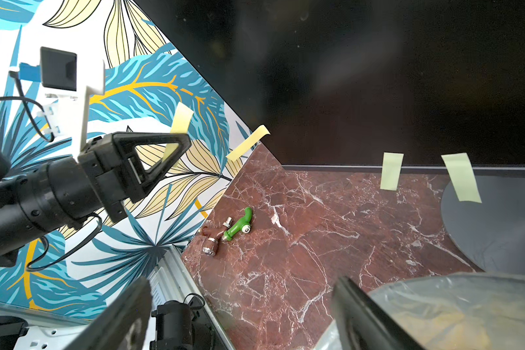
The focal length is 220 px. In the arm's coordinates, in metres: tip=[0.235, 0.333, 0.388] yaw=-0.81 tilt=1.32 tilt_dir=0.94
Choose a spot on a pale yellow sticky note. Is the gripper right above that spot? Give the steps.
Pale yellow sticky note: pixel (456, 161)
Where the gripper would land: (325, 334)
Gap right in the image ≈ 0.155 m
Gap up in the image ≈ 0.137 m
Image right, in the arm's axes = (cos(yaw), sin(yaw)) = (cos(-0.81), sin(-0.81)) = (0.689, -0.724)
Image up, in the arm's axes = (-sin(yaw), cos(yaw)) = (0.724, 0.689)
Move = gap right · image right + gap up · image up = 0.155 · (0.689, -0.724) + 0.137 · (0.724, 0.689) = (0.206, -0.018) m
Target = tip + move = (0.235, 0.333) + (0.206, -0.018) = (0.441, 0.315) m
Length of the move = √(0.206² + (-0.018)²) = 0.207 m
Lined up (within 0.02 m)? 0.207 ≥ 0.02, so no
